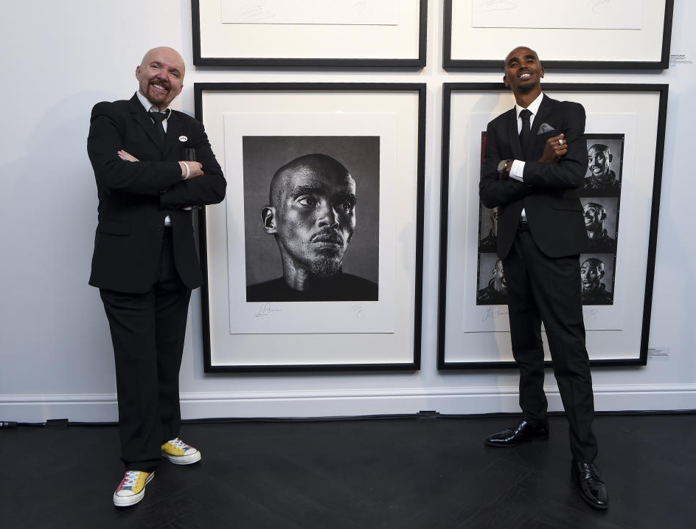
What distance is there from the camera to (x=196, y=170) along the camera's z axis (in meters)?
2.35

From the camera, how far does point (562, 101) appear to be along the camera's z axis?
2.65m

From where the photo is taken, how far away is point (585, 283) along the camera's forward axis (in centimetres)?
305

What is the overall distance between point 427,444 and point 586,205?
5.46 ft

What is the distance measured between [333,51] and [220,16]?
2.09 feet

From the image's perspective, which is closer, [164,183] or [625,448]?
[164,183]

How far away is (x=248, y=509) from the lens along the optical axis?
7.26 feet

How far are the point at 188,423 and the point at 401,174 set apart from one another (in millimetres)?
1948

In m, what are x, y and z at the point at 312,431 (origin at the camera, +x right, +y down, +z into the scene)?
(-0.20, 0.97, 2.93)

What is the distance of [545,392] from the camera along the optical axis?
3117 mm

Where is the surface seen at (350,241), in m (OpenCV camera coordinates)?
(0.01, -0.14, 2.99)

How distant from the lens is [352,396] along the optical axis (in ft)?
10.1

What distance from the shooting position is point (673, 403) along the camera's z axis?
3.17 m

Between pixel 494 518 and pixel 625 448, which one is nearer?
pixel 494 518

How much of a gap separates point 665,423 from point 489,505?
4.90 feet

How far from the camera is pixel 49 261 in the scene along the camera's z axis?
2.93 m

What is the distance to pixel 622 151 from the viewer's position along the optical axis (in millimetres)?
2952

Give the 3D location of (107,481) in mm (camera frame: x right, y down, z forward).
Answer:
(-1163, 1047, 2430)

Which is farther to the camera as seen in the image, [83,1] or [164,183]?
[83,1]

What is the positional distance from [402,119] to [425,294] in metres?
1.04

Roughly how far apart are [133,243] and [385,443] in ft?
5.52
